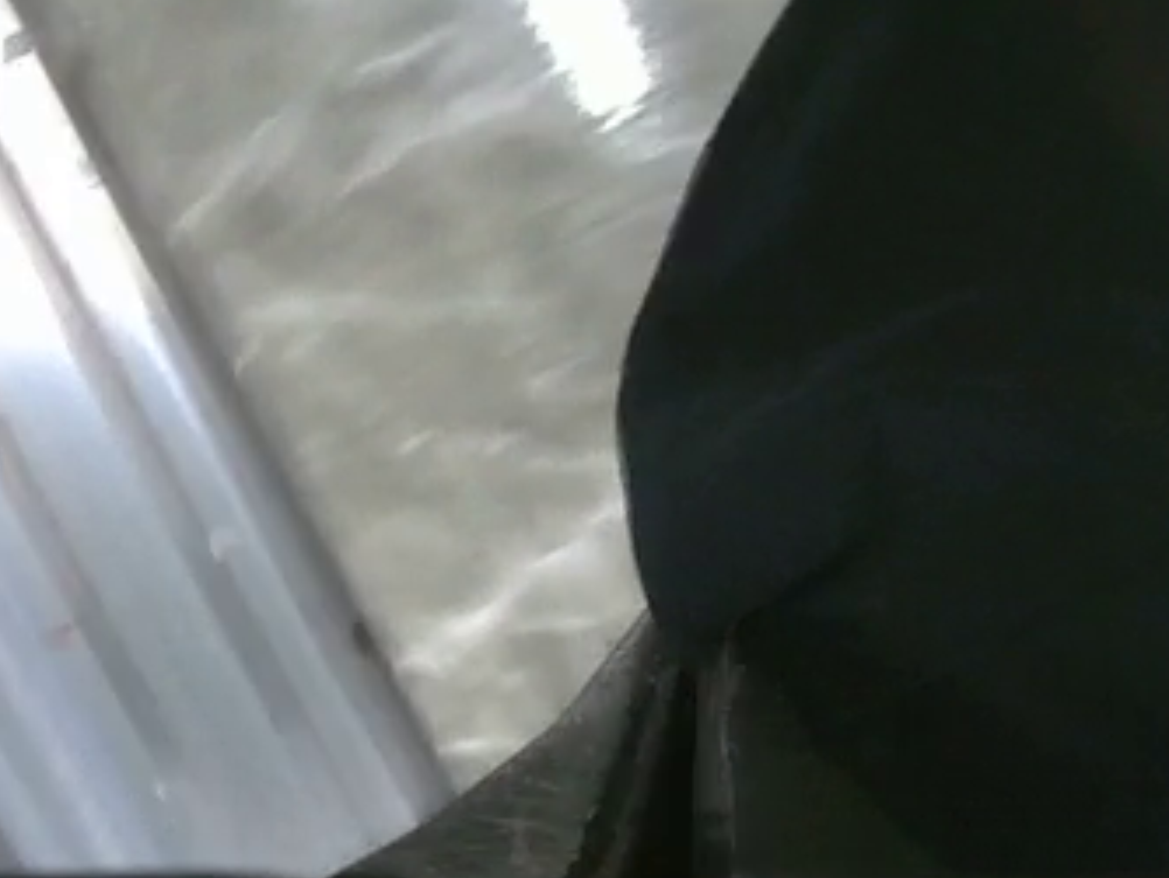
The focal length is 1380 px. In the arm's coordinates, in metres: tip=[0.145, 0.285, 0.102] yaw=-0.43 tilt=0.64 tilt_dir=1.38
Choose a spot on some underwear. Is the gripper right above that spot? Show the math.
Underwear: pixel (1104, 418)
Going straight down, the gripper lands at: (815, 447)
Offset right in the picture ≈ 0.046 m
Offset up in the picture ≈ 0.011 m
Picture right, in the arm's axes = (cos(yaw), sin(yaw)) = (cos(-0.43), sin(-0.43)) = (0.909, -0.417)
Picture up, in the arm's axes = (-sin(yaw), cos(yaw)) = (0.417, 0.909)
Move = offset right × picture right + offset up × picture up = 0.046 × (0.909, -0.417) + 0.011 × (0.417, 0.909) = (0.046, -0.009) m
Target = tip + move = (0.145, 0.285) + (0.046, -0.009) = (0.191, 0.276) m
Length of the move = √(0.046² + (-0.009)²) = 0.047 m
Lined up (within 0.02 m)? 0.047 ≥ 0.02, so no
